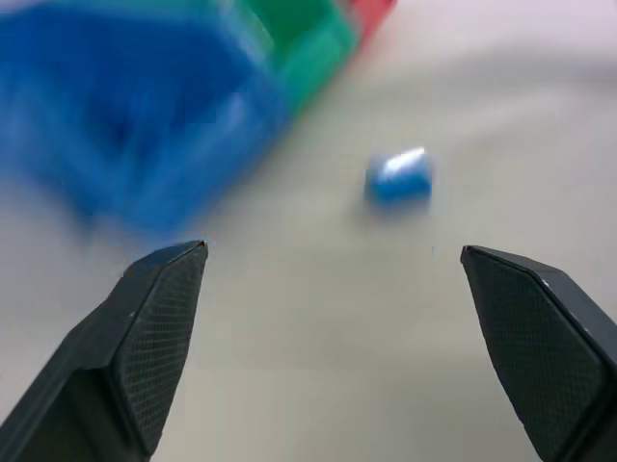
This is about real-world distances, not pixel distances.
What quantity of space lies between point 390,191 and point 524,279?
13.7cm

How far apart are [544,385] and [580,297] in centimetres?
1.7

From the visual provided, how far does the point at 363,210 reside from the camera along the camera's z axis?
214 millimetres

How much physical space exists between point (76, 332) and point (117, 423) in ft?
0.053

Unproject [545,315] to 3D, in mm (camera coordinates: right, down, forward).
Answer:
(42, 15, 68)

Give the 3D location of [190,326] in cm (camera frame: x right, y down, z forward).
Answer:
(-2.7, 2.2, 8.8)

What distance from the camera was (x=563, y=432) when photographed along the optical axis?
0.205ft

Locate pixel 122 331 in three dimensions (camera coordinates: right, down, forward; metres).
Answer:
(-0.029, 0.016, 0.060)

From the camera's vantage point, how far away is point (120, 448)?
62 millimetres

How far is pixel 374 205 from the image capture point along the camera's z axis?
0.217 m

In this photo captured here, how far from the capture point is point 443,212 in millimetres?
211

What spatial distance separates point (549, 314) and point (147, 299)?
0.071 m

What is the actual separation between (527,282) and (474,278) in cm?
2.4

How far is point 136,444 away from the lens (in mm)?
64

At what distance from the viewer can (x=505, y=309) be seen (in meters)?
0.080

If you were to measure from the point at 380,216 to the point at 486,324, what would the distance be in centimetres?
12.6

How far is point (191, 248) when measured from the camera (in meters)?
0.091

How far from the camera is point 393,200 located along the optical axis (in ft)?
0.698

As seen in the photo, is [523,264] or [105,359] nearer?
[105,359]
